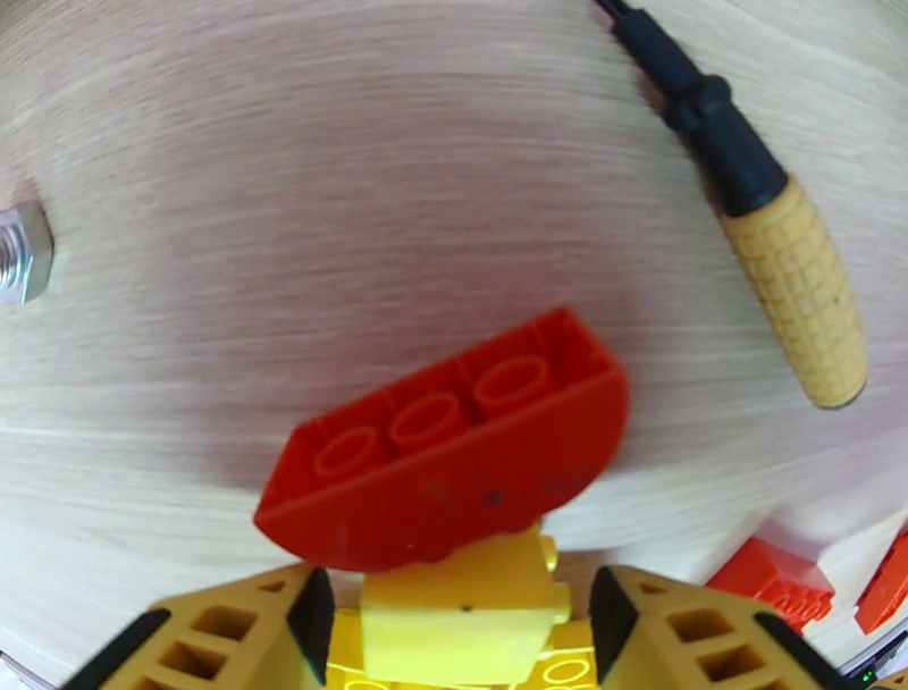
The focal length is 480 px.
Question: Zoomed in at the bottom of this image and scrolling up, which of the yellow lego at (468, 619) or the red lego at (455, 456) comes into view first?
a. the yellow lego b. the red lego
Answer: a. the yellow lego

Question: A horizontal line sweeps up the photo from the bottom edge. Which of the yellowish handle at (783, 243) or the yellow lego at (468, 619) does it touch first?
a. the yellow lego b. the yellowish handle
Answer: a. the yellow lego

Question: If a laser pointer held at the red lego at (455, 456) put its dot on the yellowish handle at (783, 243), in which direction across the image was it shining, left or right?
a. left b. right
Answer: b. right

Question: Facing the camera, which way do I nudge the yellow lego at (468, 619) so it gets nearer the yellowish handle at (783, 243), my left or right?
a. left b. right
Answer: a. left

